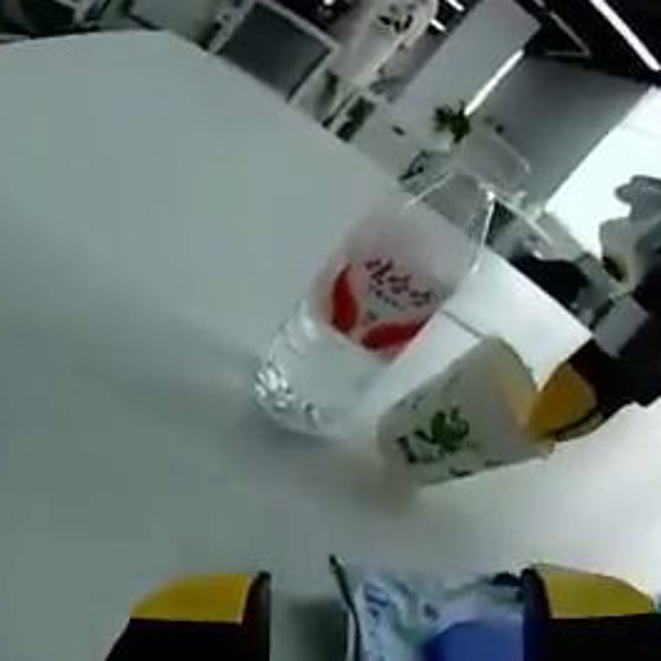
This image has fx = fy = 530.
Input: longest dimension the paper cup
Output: 92mm
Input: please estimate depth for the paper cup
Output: 279mm
